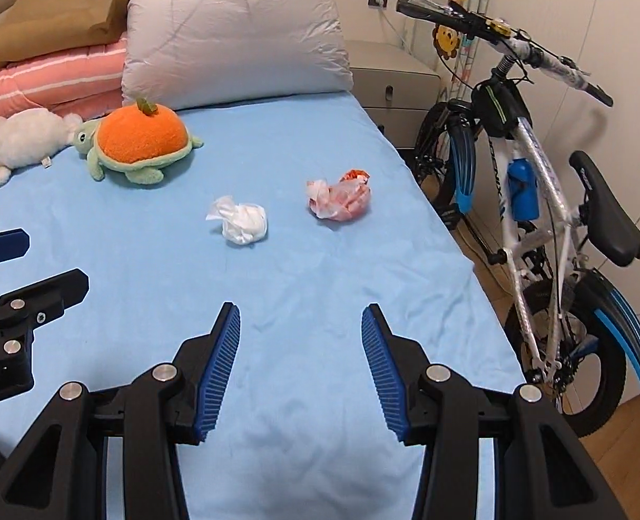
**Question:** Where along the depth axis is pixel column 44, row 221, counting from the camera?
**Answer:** about 0.380 m

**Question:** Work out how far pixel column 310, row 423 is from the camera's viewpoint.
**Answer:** about 0.283 m

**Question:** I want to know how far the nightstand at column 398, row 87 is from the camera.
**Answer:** about 1.012 m

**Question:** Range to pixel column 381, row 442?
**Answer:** about 0.276 m

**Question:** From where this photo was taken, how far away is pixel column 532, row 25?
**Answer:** about 0.631 m

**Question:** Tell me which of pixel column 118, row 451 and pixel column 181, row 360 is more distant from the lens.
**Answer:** pixel column 118, row 451

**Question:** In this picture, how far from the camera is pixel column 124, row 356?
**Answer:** about 0.293 m

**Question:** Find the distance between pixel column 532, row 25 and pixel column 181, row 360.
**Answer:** about 1.148 m

